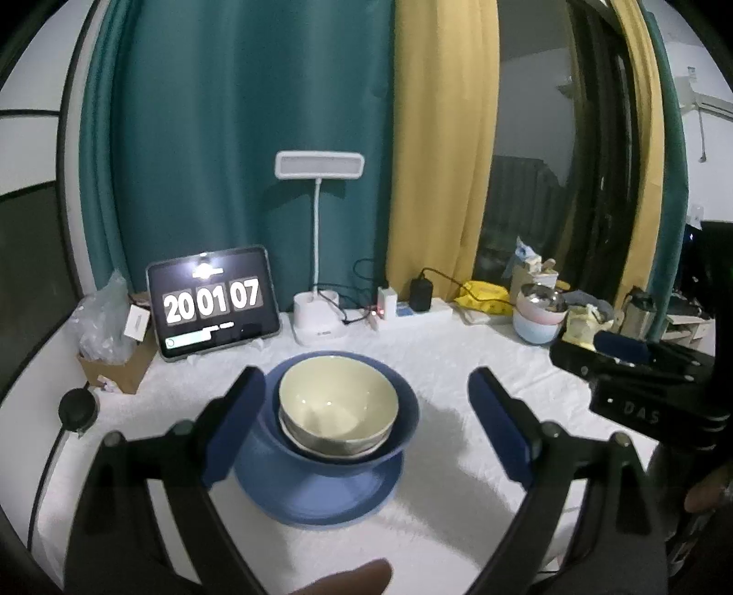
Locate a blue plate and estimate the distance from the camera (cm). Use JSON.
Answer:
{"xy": [321, 496], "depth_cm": 25.4}

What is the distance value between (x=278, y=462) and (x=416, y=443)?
177 millimetres

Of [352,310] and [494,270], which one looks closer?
[352,310]

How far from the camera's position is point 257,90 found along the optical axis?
1.306 ft

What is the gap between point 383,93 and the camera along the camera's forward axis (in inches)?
18.41

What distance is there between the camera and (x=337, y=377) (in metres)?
0.307

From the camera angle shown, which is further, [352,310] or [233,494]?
[352,310]

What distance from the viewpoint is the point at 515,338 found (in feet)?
1.828

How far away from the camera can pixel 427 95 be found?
0.419 metres

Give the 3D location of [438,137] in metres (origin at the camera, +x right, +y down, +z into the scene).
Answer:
(0.140, -0.297, 0.460)

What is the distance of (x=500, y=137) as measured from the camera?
2.769 feet

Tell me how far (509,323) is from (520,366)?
0.537 feet

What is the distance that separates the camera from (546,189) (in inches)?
40.94

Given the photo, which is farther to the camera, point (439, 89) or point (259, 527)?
point (439, 89)

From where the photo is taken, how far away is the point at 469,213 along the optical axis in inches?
22.74

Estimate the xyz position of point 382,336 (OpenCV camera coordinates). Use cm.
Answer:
(3.7, 8.3, 56.4)

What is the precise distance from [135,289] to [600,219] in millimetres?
1606

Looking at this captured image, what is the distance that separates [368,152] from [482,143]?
0.241 meters
